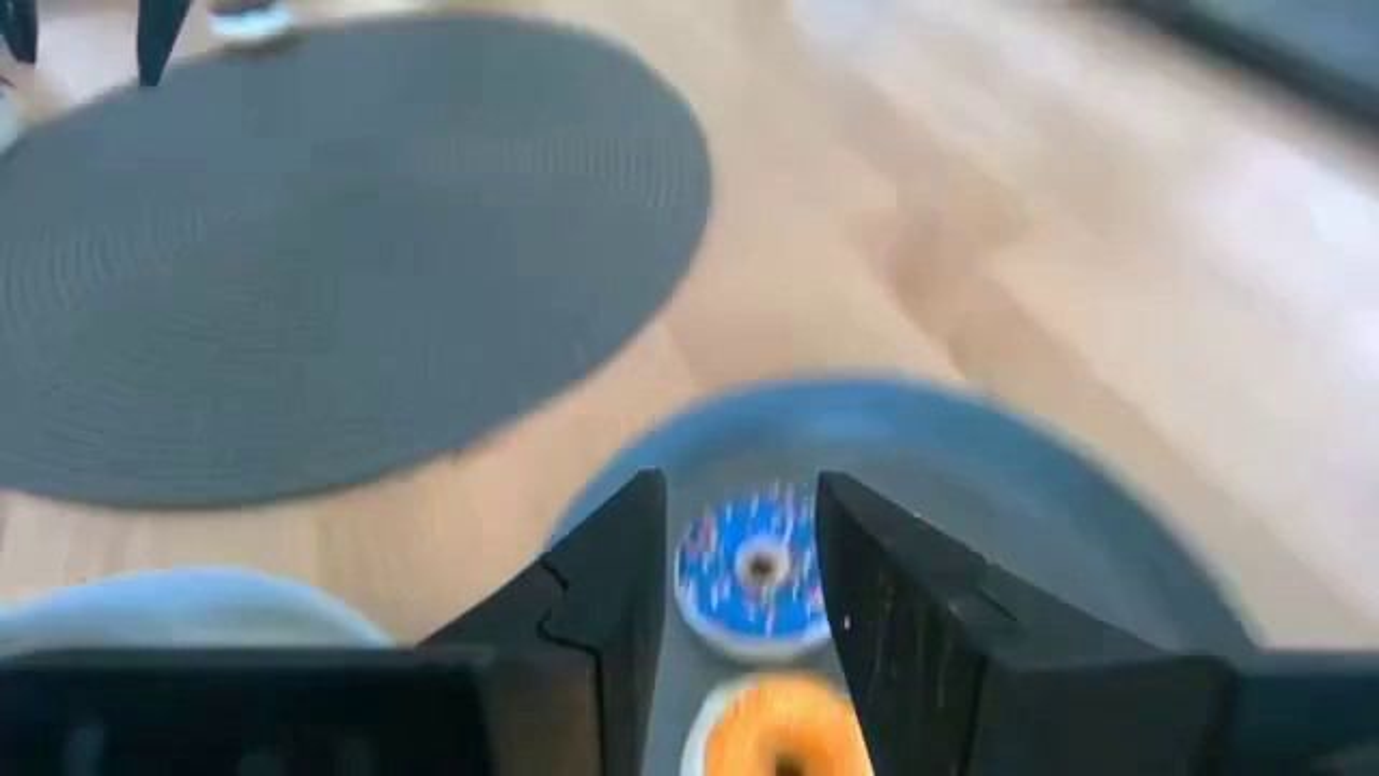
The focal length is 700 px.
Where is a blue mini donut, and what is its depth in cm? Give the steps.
Location: (748, 593)
Opposite edges: (738, 499), (758, 659)
Apparent span = sqrt((758 - 738)^2 + (659 - 499)^2) = 161 px
True span: about 4.6 cm
Depth = focal length * true span / apparent span = 700 * 4.6 / 161 = 20.0 cm
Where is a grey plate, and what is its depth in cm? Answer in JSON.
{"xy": [974, 470], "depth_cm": 23.2}
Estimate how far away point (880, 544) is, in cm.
7.6
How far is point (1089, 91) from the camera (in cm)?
39.9
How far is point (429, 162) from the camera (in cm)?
35.9
